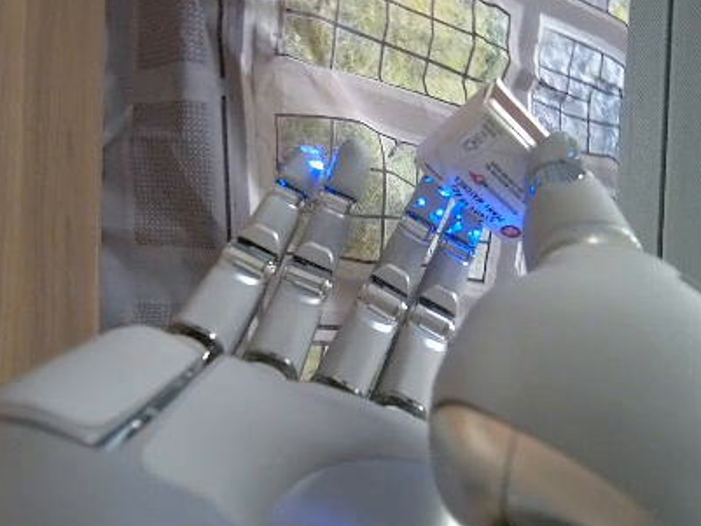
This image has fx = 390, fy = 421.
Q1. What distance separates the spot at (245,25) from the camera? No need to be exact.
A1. About 49 cm

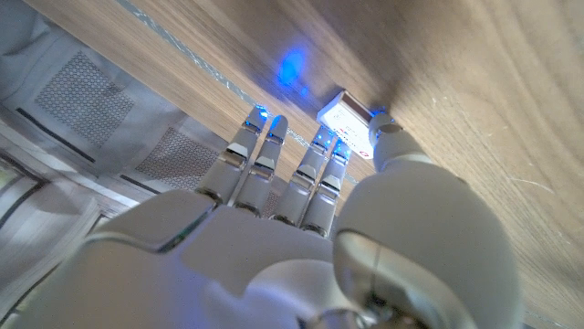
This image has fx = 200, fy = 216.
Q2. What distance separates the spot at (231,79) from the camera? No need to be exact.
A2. About 15 cm

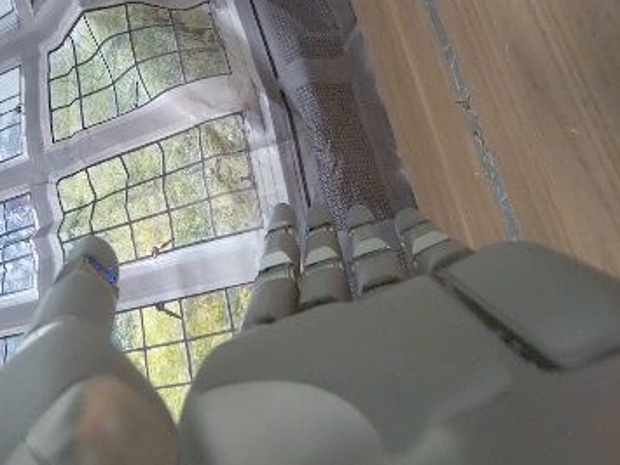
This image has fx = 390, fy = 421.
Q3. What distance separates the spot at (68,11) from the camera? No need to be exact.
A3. About 58 cm

